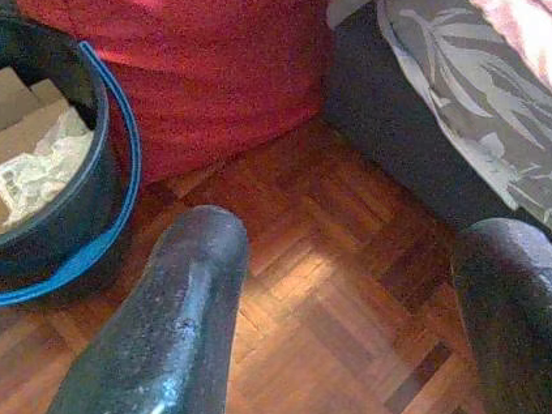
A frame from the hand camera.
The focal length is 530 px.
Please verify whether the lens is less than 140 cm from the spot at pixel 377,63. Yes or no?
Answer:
Yes
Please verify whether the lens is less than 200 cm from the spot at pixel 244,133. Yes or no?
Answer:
Yes
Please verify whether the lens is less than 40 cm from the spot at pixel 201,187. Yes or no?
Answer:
No
